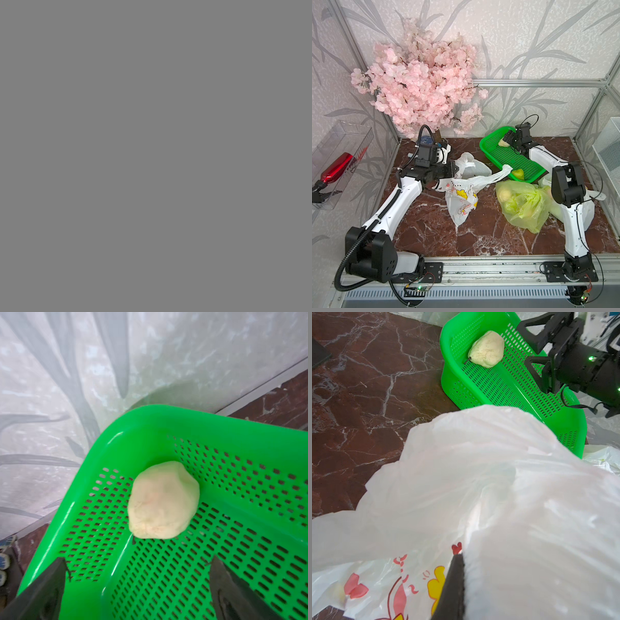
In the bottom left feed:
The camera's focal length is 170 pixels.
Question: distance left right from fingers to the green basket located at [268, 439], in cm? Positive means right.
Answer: 7.4

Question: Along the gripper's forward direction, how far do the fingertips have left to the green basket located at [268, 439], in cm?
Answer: 3.2

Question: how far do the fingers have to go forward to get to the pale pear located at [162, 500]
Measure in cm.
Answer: 6.6

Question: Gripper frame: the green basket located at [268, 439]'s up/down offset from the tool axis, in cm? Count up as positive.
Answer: 5.7

